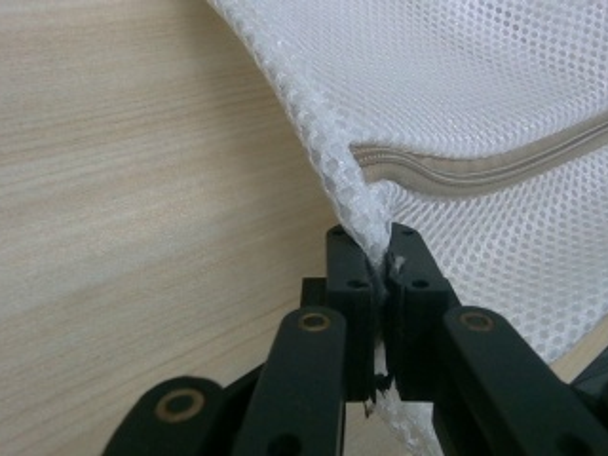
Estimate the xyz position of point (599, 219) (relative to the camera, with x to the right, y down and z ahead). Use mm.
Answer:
(129, -4, 169)

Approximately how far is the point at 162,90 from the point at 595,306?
0.574ft

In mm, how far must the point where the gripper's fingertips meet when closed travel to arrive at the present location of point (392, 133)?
50

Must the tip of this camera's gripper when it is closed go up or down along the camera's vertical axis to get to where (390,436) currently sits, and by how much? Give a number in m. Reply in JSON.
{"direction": "down", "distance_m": 0.053}

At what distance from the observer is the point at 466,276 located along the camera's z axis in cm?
13.9

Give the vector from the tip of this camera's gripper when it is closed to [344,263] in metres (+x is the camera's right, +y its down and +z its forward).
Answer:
(-0.010, 0.000, -0.024)

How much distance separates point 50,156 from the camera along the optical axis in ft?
0.397

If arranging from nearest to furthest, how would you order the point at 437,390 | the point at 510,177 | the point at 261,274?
the point at 437,390, the point at 261,274, the point at 510,177

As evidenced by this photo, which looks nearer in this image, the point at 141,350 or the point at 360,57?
the point at 141,350

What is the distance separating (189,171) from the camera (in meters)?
0.133

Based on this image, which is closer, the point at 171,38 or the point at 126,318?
the point at 126,318

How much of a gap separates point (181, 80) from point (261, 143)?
0.033m

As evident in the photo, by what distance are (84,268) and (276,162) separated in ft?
0.219

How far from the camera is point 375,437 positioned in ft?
0.380

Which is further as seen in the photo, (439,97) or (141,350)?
(439,97)

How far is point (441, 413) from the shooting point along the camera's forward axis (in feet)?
0.230

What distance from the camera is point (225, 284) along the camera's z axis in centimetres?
12.7

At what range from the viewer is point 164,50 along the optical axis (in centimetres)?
14.2

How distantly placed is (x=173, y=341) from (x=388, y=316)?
0.209 ft

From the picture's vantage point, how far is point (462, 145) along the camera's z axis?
0.515ft

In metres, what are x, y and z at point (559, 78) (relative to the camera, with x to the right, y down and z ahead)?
(0.124, -0.072, 0.190)

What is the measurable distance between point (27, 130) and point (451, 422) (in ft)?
0.426

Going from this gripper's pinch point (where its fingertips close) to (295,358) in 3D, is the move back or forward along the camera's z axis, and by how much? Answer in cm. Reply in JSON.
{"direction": "back", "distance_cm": 5.0}

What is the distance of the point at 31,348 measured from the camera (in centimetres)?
10.7

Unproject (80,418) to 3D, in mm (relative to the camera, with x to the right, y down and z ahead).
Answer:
(-55, 47, 106)

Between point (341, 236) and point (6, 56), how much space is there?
110 mm

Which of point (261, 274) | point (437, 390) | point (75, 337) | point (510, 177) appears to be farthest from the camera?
point (510, 177)
